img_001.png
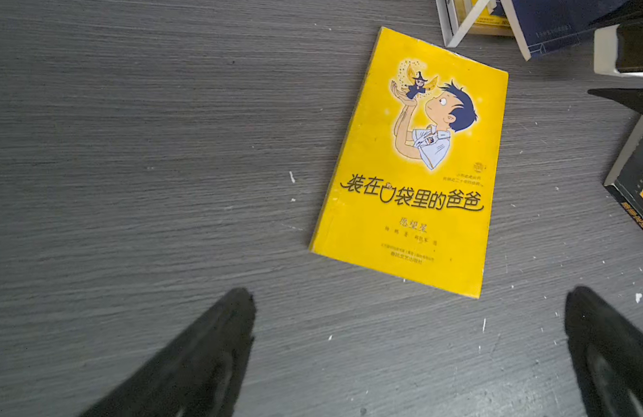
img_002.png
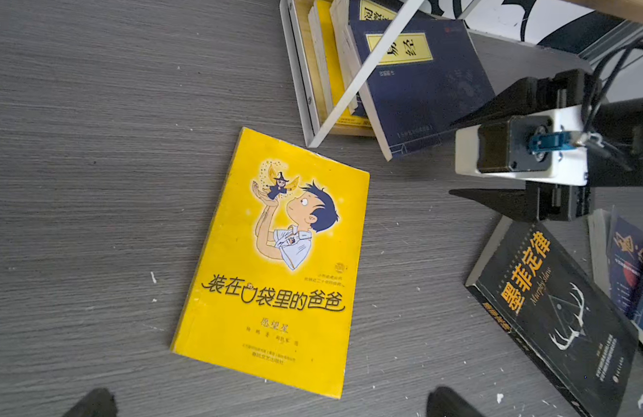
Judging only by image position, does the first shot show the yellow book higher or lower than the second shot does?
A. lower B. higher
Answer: B.
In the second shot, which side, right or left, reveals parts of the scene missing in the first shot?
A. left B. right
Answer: B.
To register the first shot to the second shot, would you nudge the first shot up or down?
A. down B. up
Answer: A.
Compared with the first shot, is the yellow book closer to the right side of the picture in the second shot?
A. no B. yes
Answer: A.
